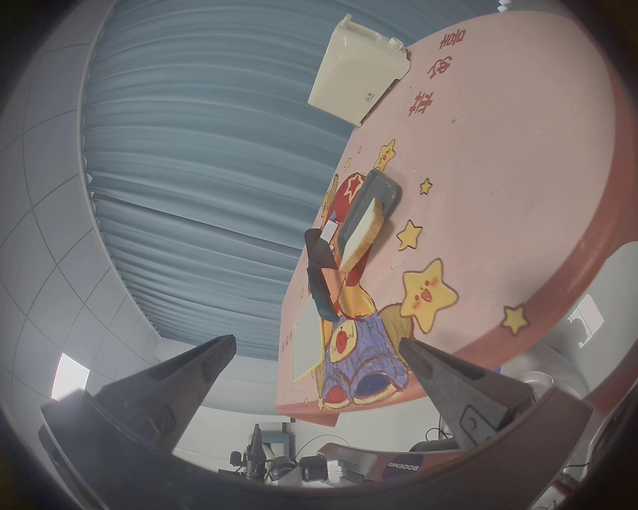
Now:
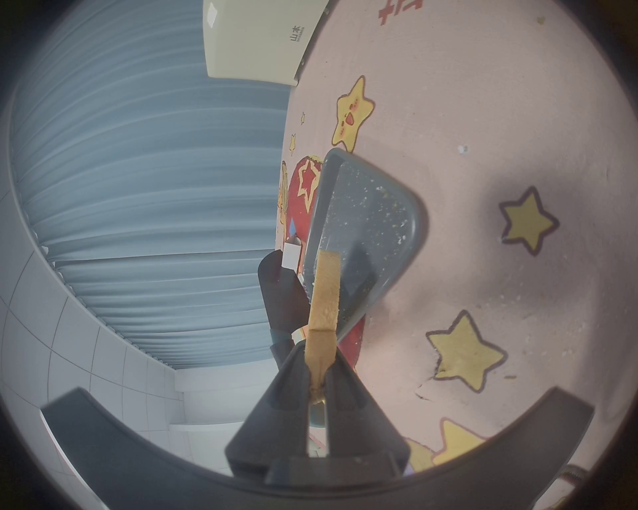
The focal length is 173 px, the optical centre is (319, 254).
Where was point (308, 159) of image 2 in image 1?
[357, 174]
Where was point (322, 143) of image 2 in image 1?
[368, 166]
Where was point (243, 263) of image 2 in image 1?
[266, 252]
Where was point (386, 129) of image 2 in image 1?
[396, 164]
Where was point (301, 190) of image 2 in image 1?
[347, 192]
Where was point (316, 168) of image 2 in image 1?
[361, 179]
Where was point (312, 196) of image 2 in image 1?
[355, 194]
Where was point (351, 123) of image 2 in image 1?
[384, 159]
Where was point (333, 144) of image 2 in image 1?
[374, 167]
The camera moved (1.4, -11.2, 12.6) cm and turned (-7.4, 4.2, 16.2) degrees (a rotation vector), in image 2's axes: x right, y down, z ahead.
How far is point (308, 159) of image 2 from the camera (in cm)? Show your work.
Match in image 1: (357, 174)
Lens distortion: too large to triangulate
Depth by eye ≈ 20.7 cm
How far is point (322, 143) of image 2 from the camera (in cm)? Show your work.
Match in image 1: (368, 166)
Lens distortion: too large to triangulate
Depth by eye ≈ 16.3 cm
